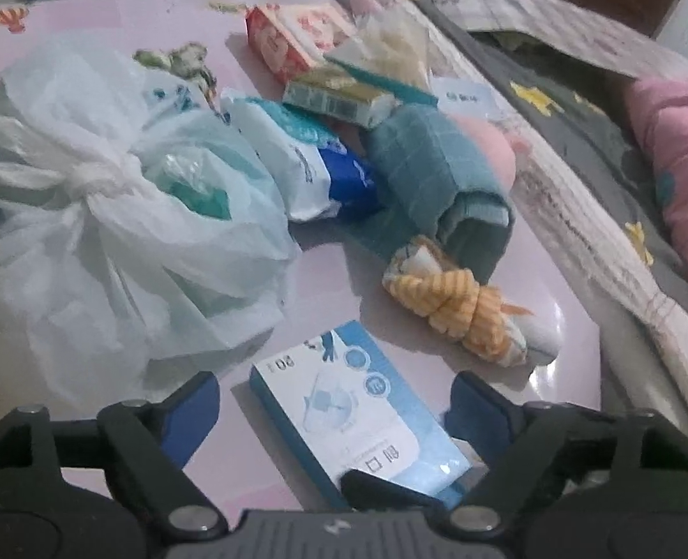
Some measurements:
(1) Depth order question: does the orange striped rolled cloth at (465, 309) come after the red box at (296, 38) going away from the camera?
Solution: no
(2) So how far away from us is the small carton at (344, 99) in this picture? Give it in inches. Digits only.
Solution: 13.3
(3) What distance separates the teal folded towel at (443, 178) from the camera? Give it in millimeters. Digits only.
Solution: 296
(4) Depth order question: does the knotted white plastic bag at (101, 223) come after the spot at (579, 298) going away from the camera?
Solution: no
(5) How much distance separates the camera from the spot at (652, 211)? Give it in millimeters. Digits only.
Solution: 508
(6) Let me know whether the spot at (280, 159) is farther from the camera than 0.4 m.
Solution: no
